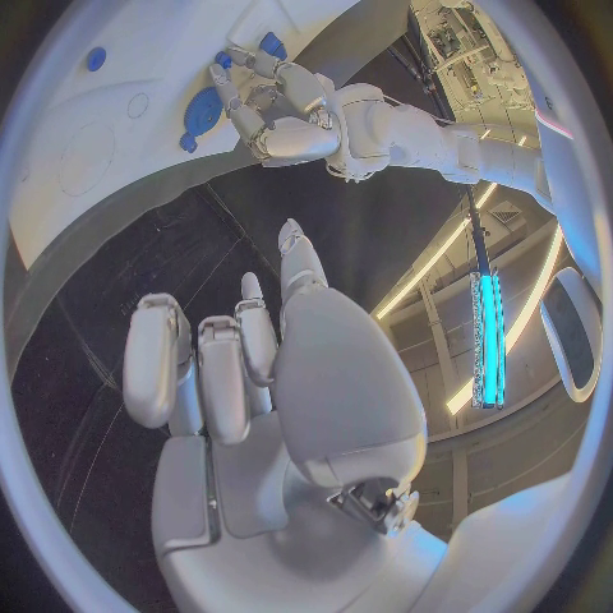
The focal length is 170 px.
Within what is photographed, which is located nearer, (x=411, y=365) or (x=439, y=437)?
(x=439, y=437)

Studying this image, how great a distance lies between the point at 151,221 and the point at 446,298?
3436 millimetres

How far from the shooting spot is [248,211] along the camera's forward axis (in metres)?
0.886

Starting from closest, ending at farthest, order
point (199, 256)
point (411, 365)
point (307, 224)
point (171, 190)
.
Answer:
point (171, 190), point (199, 256), point (307, 224), point (411, 365)

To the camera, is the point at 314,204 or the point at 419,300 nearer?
the point at 314,204

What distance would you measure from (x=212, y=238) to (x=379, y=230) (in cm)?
95.0

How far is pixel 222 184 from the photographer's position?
2.588 feet

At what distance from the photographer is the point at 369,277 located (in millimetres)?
1135

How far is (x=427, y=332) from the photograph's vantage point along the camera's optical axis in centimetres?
218.2

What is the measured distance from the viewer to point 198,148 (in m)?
0.219

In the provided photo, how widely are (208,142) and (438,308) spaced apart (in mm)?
3093

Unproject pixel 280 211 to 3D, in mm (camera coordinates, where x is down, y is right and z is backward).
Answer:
(-414, -111, -888)

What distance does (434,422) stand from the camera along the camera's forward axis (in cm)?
160.6

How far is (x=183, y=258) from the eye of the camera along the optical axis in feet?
2.205

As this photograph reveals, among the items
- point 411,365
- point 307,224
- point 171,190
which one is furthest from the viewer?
point 411,365

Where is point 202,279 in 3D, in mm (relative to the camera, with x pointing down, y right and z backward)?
(-101, -467, -740)

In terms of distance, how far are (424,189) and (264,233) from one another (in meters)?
0.973

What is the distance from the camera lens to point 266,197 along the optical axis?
840 mm

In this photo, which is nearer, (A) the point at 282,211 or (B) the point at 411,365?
(A) the point at 282,211

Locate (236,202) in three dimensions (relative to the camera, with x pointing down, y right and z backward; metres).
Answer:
(-0.457, -0.352, -0.852)

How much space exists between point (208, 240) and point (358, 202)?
0.808m

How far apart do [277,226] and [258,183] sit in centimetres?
22.6

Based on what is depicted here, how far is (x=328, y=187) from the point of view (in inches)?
31.38
